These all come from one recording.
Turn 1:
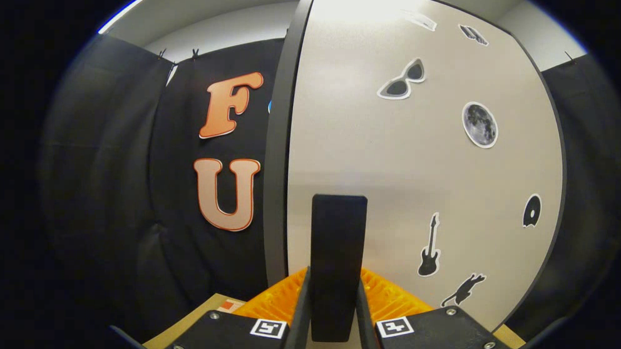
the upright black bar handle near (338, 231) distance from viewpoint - 10.6 cm
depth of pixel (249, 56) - 73.7 cm
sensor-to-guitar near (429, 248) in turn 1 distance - 12.8 cm
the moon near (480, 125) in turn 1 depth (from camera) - 12.4 cm
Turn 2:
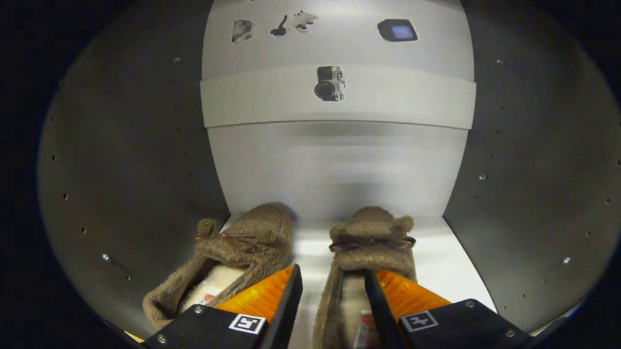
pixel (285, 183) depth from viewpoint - 26.5 cm
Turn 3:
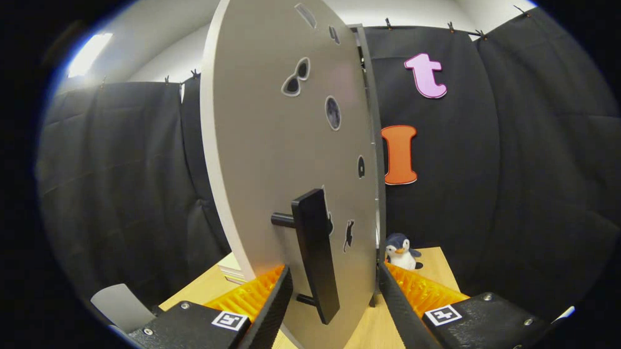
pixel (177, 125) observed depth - 109.1 cm
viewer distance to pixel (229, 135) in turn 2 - 24.1 cm
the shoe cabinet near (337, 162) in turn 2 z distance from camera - 24.3 cm
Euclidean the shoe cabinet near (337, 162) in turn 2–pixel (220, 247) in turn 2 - 16.7 cm
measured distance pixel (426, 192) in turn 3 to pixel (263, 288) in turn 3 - 88.4 cm
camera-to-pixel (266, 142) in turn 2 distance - 24.1 cm
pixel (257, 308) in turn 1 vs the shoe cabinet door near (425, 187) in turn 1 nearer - pixel (257, 308) in turn 1
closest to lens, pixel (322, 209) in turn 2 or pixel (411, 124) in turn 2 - pixel (411, 124) in turn 2
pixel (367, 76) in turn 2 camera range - 19.1 cm
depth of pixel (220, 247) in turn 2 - 15.5 cm
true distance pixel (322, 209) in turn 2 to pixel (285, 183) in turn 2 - 6.6 cm
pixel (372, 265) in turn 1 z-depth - 13.4 cm
